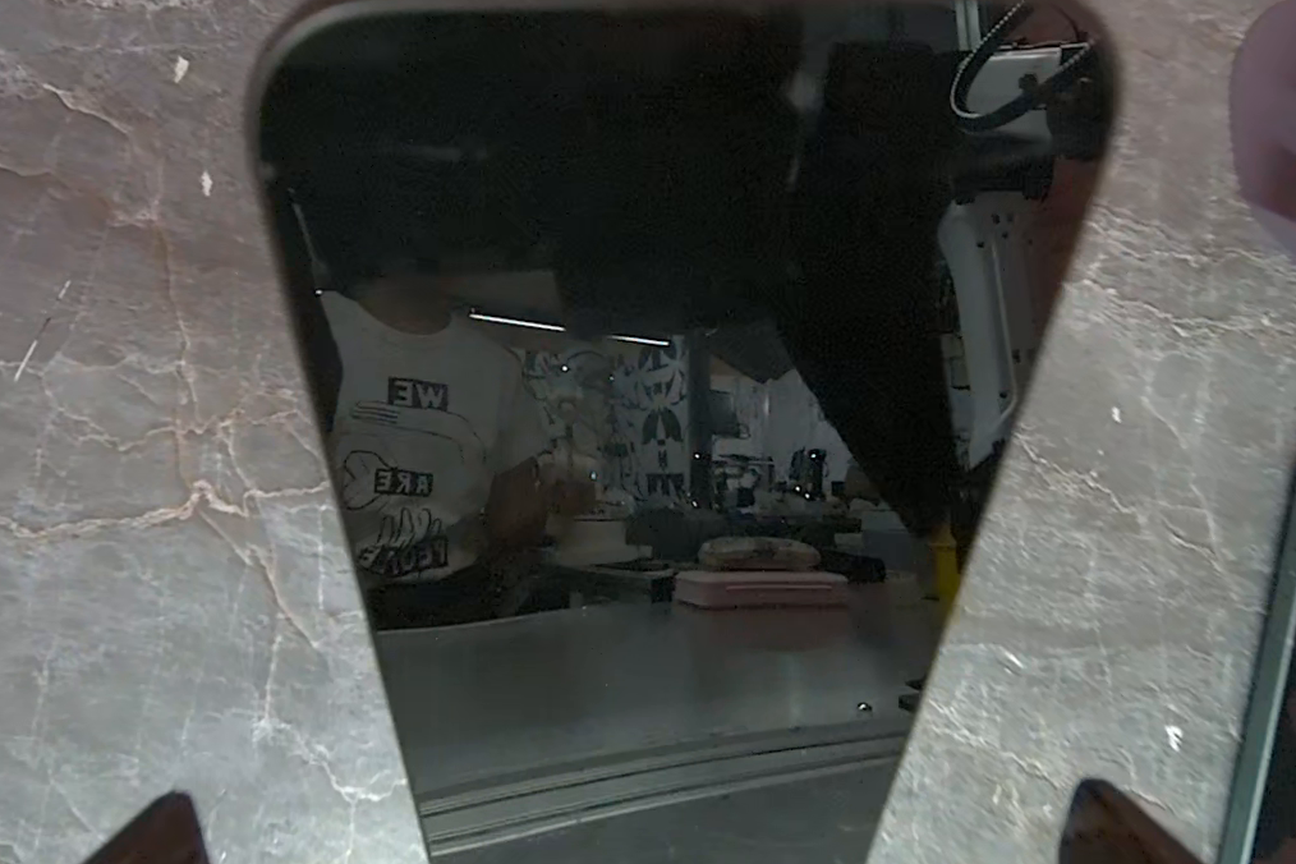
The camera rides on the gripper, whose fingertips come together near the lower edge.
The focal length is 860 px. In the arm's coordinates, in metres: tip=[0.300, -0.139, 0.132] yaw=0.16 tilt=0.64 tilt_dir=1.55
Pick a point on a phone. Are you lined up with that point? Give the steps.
Phone: pixel (679, 405)
Spot straight below the gripper: (613, 764)
Error right in the picture ~ 0.002 m
Error up in the picture ~ 0.042 m
Picture right, in the arm's axes = (cos(yaw), sin(yaw)) = (cos(0.16), sin(0.16)) = (0.987, 0.159)
Picture up, in the arm's axes = (-sin(yaw), cos(yaw)) = (-0.159, 0.987)
Move = error right * picture right + error up * picture up = 0.002 * (0.987, 0.159) + 0.042 * (-0.159, 0.987) = (-0.005, 0.042) m
New position = tip + move = (0.300, -0.139) + (-0.005, 0.042) = (0.295, -0.097) m
Length of the move = sqrt((-0.005)**2 + 0.042**2) = 0.042 m
Lined up (within 0.02 m)? 0.042 >= 0.02, so no
